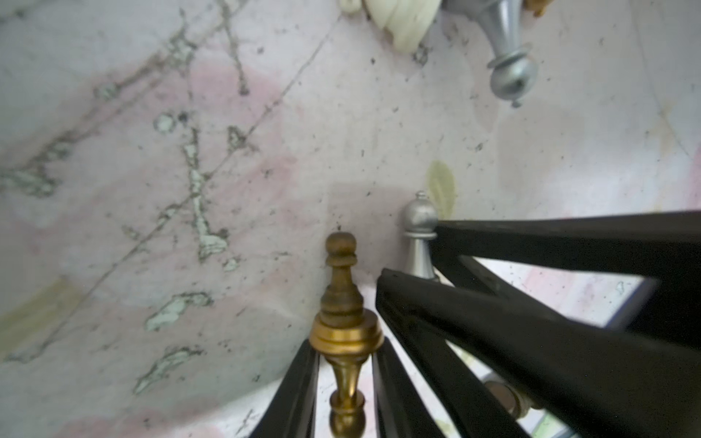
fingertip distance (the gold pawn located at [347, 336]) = 2cm
